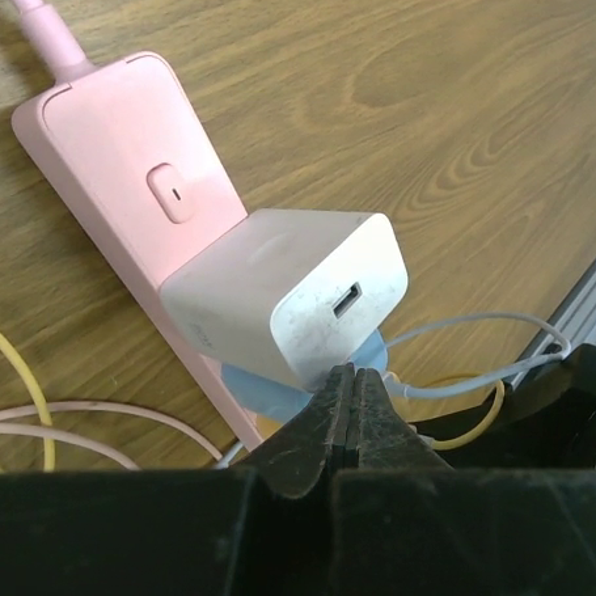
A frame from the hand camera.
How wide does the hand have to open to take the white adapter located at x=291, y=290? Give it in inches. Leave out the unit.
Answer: 2.7
